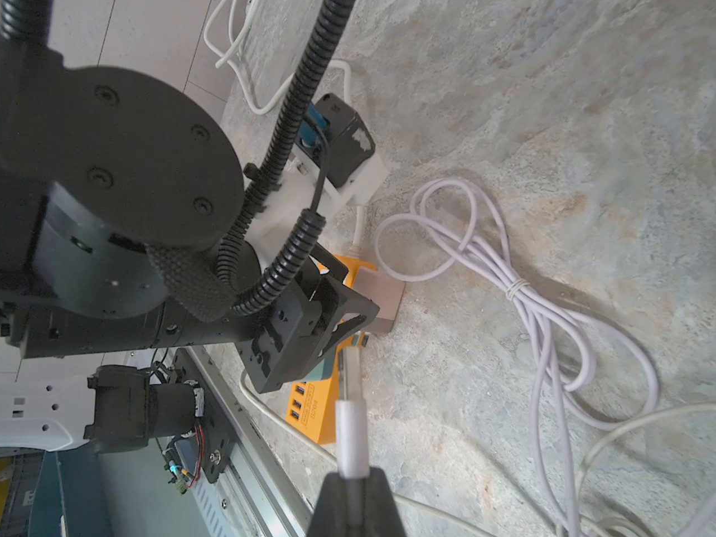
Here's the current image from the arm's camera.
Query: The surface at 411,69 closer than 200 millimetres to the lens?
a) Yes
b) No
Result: b
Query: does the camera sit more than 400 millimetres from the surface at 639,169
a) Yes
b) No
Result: b
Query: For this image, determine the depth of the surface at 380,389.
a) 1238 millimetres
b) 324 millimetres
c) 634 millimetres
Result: b
